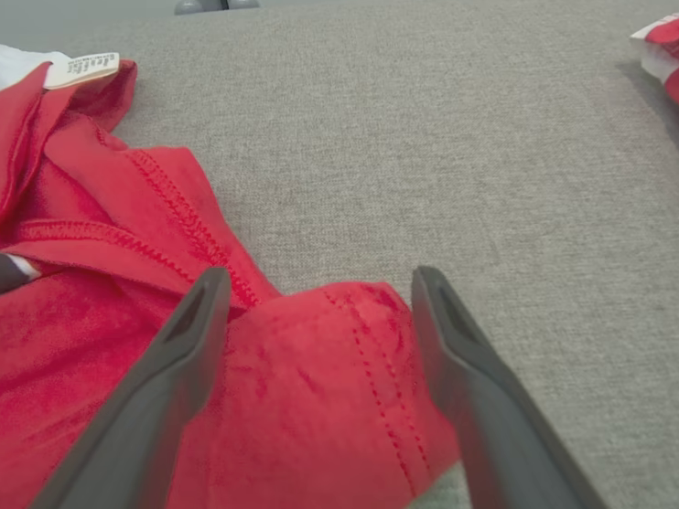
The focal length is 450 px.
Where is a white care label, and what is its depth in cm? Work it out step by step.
Pixel: (86, 68)
Edge pixels: (46, 77), (118, 62)
Span in pixels = √((118 - 46)² + (77 - 62)²) = 74 px
Real span ≈ 3.0 cm
Depth = focal length · real span / span in pixels = 450 · 3.0 / 74 = 18.2 cm
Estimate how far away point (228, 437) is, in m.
0.10
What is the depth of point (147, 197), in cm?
13.5
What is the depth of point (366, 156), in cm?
18.3
